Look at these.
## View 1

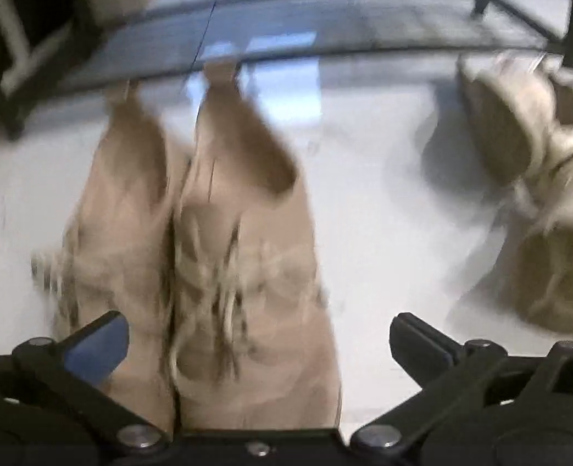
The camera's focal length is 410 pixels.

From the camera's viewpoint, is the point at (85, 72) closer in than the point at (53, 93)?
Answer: no
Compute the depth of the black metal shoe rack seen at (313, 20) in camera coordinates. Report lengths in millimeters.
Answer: 636 mm
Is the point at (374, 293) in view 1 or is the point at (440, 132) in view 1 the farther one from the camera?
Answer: the point at (440, 132) in view 1
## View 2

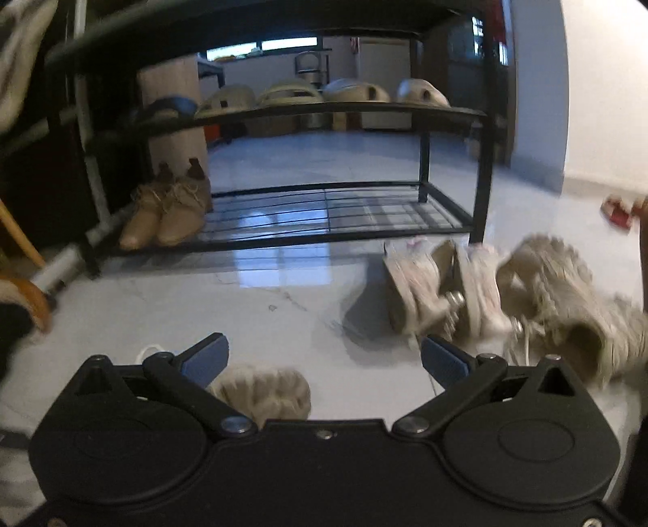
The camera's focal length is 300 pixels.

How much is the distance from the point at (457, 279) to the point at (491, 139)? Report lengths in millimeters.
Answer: 263 mm
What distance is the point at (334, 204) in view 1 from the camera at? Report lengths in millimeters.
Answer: 322 mm
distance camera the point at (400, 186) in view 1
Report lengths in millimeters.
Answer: 328 mm
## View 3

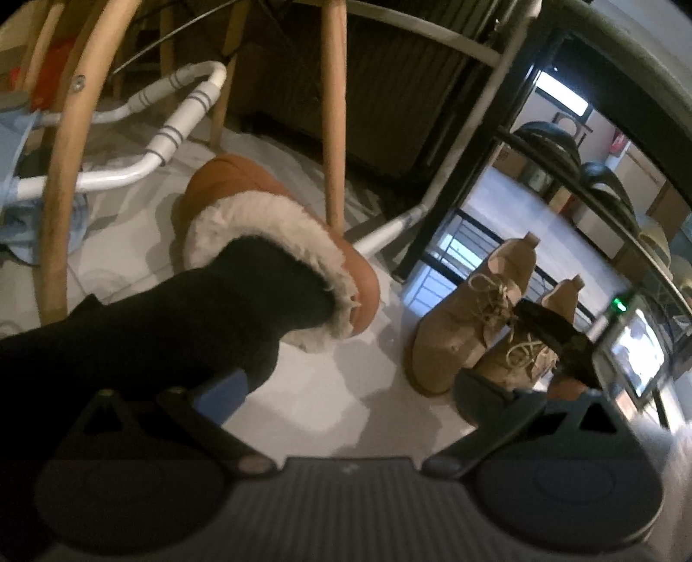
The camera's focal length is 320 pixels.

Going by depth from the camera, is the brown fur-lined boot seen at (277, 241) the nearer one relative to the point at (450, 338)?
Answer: yes
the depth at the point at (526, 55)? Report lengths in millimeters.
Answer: 244 mm
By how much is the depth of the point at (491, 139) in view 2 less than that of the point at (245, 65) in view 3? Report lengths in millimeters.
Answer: 143 mm
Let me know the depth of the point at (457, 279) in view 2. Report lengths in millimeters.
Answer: 307 mm
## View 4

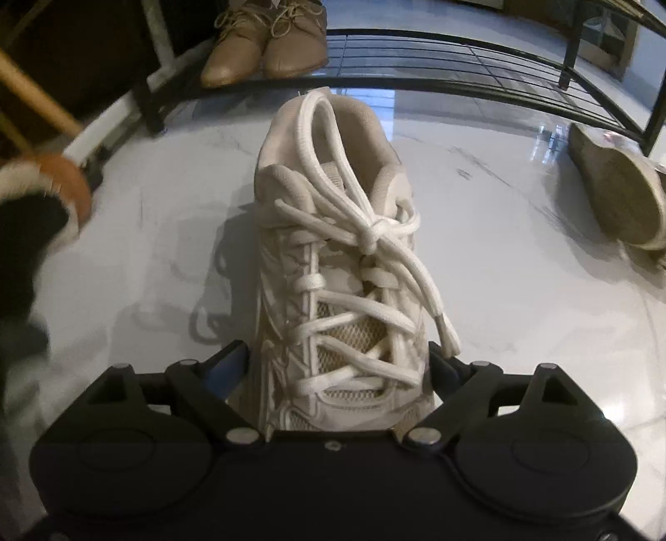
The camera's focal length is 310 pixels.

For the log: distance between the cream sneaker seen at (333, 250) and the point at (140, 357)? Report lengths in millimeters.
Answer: 173 mm
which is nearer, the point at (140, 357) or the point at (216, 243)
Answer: the point at (140, 357)
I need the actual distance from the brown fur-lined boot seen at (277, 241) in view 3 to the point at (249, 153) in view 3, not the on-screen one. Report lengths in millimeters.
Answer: 451 mm
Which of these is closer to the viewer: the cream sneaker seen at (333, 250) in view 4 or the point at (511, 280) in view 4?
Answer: the cream sneaker seen at (333, 250) in view 4
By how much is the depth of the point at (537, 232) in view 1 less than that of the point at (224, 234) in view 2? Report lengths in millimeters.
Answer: 431 mm
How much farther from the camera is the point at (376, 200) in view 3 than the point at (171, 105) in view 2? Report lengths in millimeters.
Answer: 212 mm
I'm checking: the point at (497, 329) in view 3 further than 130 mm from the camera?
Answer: yes
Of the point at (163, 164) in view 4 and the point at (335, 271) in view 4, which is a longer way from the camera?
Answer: the point at (163, 164) in view 4
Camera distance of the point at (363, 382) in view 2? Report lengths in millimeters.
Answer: 291 mm
